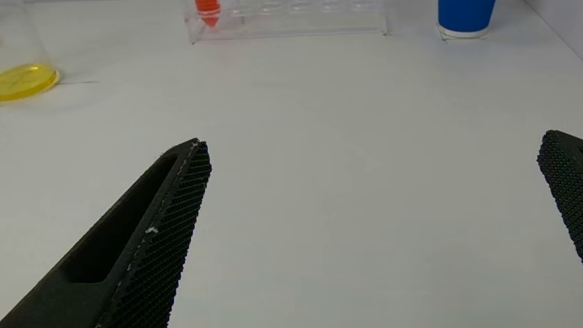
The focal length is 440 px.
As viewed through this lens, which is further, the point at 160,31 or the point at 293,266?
the point at 160,31

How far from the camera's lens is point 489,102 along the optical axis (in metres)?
0.384

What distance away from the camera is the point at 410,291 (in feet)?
0.801

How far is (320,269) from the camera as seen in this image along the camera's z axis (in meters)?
0.264

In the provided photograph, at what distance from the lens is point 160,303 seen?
9.5 cm

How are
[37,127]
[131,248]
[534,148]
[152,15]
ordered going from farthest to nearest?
[152,15], [37,127], [534,148], [131,248]

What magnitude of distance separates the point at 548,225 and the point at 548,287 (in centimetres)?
5.0

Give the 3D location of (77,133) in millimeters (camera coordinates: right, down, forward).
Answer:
(-188, -27, 412)

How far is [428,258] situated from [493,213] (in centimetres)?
6.1

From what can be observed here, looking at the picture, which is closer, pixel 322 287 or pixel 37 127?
pixel 322 287

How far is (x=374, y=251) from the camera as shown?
0.270 m

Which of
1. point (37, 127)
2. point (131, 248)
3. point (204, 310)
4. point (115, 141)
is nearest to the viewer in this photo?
point (131, 248)

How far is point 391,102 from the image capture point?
0.400 metres

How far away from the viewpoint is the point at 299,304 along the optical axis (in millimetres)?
248

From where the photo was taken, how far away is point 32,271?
0.291 m

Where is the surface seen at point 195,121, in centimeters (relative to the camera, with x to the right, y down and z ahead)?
(-8.5, -3.9, 40.8)

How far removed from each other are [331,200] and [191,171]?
0.201 m

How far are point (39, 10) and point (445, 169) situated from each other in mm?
653

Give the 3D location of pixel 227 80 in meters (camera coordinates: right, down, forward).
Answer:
(-0.064, -0.086, 0.462)

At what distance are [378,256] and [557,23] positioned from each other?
0.398 metres

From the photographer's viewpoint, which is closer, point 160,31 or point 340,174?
point 340,174

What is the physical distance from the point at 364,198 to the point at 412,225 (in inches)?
1.60

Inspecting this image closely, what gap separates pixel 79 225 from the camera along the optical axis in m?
0.319
